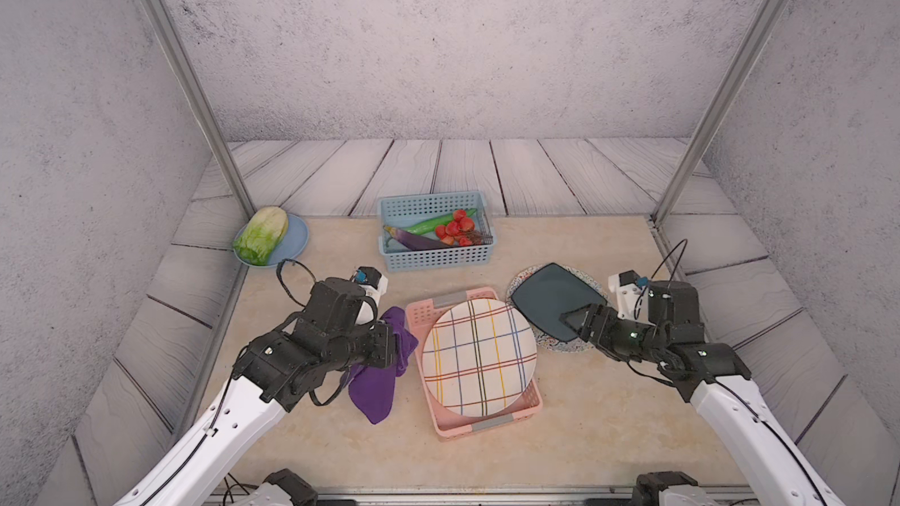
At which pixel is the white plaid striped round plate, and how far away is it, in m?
(479, 358), 0.905 m
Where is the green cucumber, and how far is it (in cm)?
(423, 228), 118.4 cm
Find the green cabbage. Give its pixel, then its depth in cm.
(270, 224), 114.9 cm
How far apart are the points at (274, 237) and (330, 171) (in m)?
0.228
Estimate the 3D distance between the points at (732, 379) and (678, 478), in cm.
24.1
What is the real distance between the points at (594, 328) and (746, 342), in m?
0.489
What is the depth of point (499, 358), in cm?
88.9
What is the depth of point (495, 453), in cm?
83.0
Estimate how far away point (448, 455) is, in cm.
82.5
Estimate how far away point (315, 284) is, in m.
0.539
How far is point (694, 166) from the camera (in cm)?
110.6
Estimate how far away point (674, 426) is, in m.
0.856
